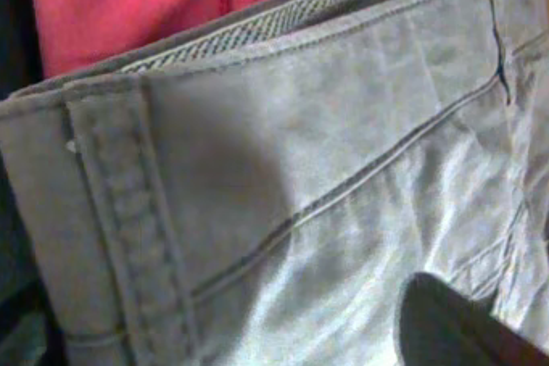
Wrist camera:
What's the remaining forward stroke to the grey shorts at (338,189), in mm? 22 mm.
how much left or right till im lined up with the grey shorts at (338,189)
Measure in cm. 2.2 cm right.
